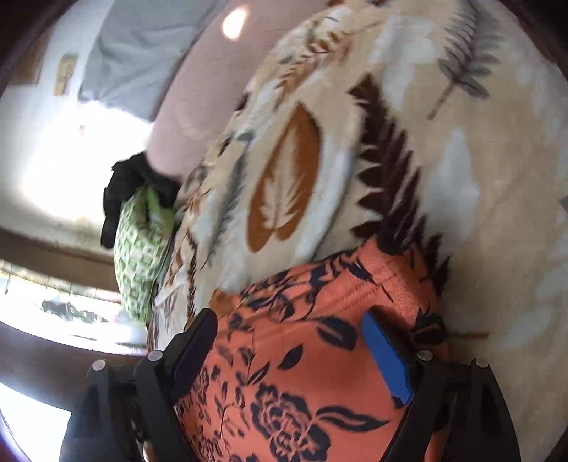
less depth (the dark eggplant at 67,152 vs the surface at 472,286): no dark eggplant in this image
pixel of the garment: 319,372
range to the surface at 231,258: 27.7 cm
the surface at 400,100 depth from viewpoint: 11.8 cm
